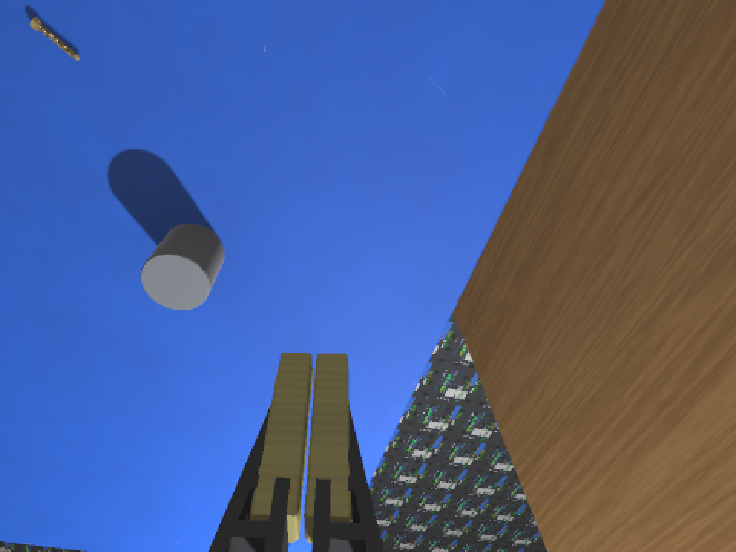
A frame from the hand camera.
Distance of the bolt at x=52, y=37 relative to the cylinder at x=183, y=267? Roughly is fine. Answer: 0.12 meters
What's nearer the camera in this picture, the surface at x=433, y=408 or the bolt at x=52, y=37? Answer: the bolt at x=52, y=37
Need to know the nearer one: the cylinder at x=183, y=267 or the surface at x=354, y=362. Answer: the cylinder at x=183, y=267
The surface at x=563, y=75 — depth? Roughly is fine. Answer: 0.22 meters
Please tell me the depth of the surface at x=298, y=66 as seen from the camera. Roughly is fine. Answer: 0.20 meters
Length of the straight line joining the surface at x=563, y=75 and the surface at x=354, y=362? Roughly is fine. Answer: 0.22 meters
